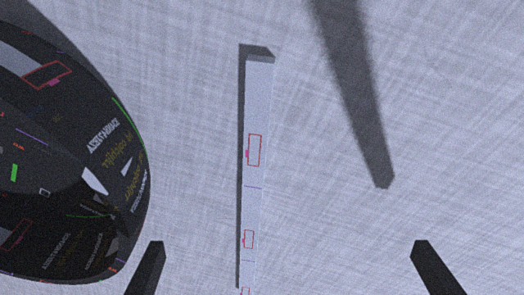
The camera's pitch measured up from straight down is 40 degrees.
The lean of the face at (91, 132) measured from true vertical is 4 degrees.
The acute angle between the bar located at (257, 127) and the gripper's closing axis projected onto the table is 87 degrees.
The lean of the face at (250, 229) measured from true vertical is 90 degrees.
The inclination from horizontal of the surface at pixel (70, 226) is 69 degrees.
